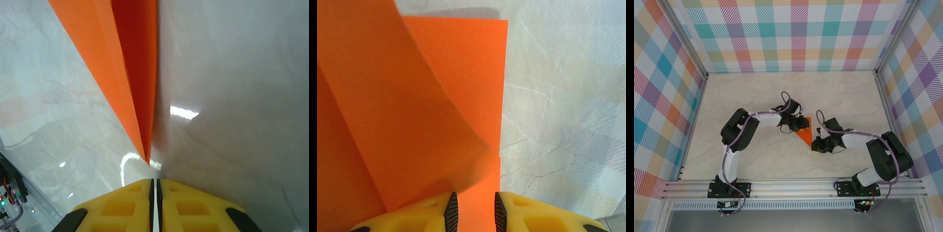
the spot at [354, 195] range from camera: 64 mm
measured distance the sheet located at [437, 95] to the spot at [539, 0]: 67 mm
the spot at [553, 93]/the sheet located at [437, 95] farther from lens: the spot at [553, 93]
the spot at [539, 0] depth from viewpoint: 100 mm
